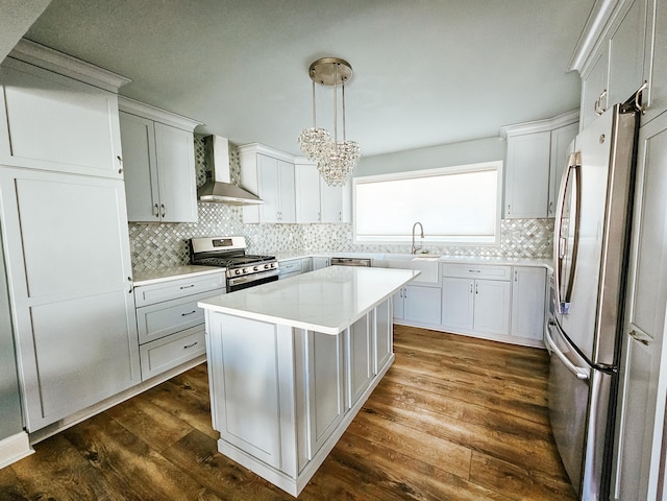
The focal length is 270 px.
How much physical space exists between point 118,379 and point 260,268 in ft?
5.12

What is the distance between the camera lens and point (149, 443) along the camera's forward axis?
1.67 m

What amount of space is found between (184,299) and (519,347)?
3.41 m

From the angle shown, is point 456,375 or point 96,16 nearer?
point 96,16

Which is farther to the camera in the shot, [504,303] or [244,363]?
[504,303]

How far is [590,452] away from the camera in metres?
1.15

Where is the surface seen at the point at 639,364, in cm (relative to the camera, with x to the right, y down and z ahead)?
(111, 41, 98)

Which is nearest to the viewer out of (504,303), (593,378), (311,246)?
(593,378)

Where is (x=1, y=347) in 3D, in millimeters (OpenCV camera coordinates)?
(-1841, 535, 1512)

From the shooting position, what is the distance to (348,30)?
152cm

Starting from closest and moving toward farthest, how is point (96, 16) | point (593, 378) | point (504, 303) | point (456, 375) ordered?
point (593, 378), point (96, 16), point (456, 375), point (504, 303)

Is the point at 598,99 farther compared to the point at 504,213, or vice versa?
the point at 504,213

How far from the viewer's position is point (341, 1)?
1.32m

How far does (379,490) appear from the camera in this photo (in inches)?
52.7

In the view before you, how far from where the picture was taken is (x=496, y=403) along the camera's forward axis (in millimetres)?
1989

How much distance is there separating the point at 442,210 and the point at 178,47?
3.28m

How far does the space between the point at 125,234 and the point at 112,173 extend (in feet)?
1.42

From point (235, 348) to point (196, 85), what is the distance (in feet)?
6.46

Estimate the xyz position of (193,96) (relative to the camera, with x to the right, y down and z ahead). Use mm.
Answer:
(-1170, -1284, 2275)

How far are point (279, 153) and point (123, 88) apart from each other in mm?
2050

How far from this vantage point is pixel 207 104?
243 cm

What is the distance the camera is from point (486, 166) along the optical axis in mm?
3416

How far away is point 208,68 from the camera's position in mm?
1865
